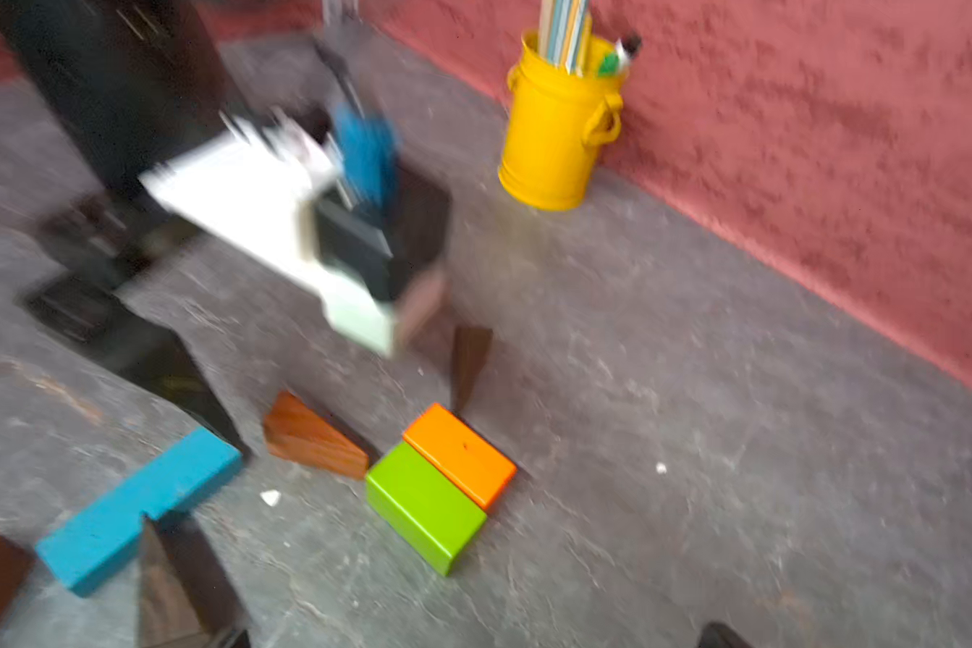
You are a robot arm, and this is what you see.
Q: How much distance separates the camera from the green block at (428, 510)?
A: 24.8 centimetres.
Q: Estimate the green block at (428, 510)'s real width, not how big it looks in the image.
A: 3.6 centimetres.
